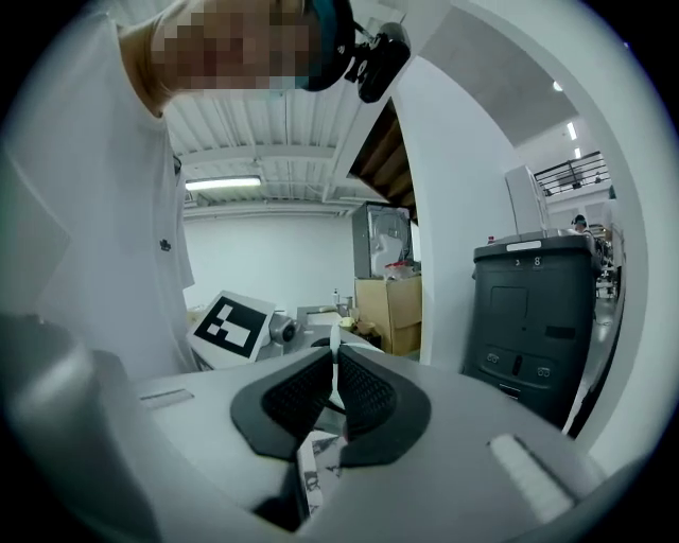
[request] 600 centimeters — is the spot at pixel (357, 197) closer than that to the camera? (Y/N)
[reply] Y.
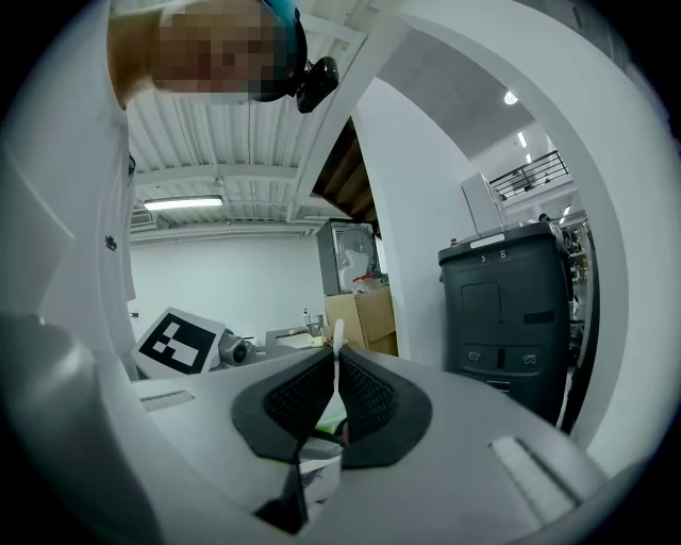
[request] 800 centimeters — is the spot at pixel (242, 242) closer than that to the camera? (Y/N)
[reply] Y.
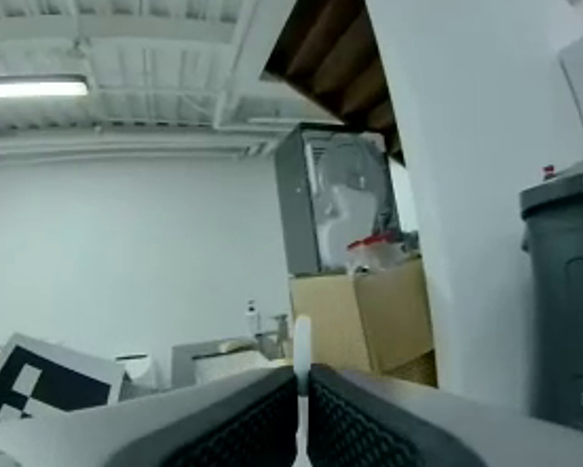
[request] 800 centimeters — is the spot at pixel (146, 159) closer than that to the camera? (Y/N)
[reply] Y.
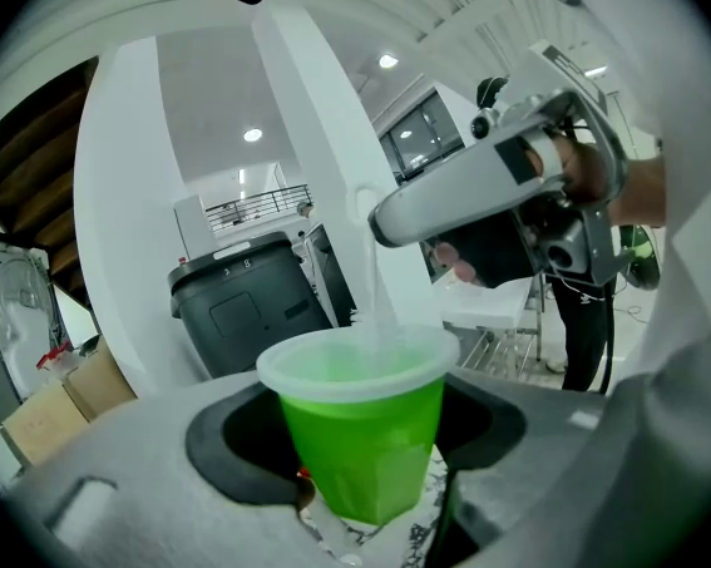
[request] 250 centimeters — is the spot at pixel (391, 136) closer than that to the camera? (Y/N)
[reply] N.
